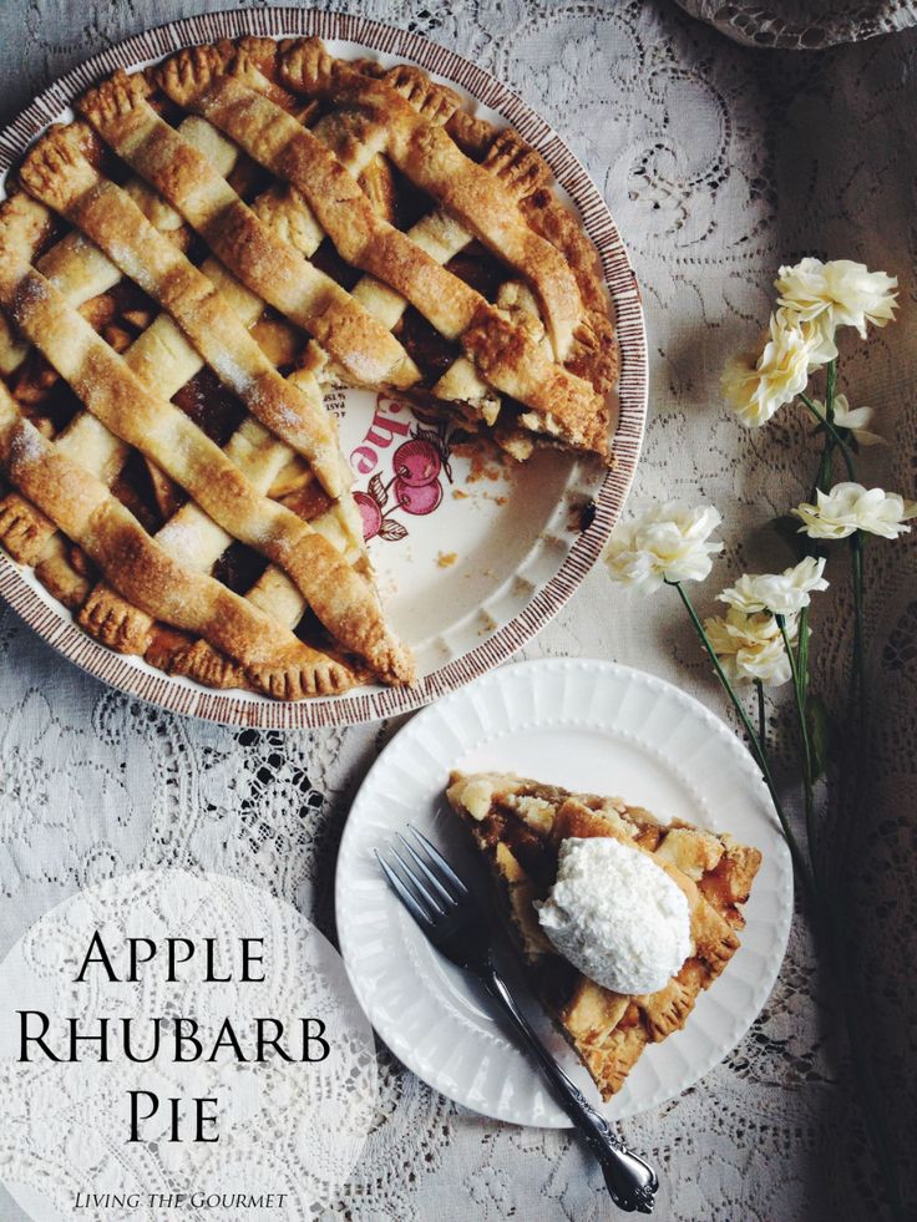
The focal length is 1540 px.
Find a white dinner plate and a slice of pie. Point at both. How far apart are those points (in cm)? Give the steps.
White dinner plate: at (576, 756), depth: about 61.0 cm
Slice of pie: at (532, 877), depth: about 57.6 cm
Gap across the image: about 4.6 cm
Depth gap = 61.0 - 57.6 = 3.4 cm
Distance = sqrt(gap across the image^2 + depth gap^2) = sqrt(4.6^2 + 3.4^2) = 5.7 cm
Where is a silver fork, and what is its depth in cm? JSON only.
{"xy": [477, 957], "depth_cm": 58.9}
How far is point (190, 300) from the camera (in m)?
0.551
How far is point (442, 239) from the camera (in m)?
0.564
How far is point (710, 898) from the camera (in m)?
0.583
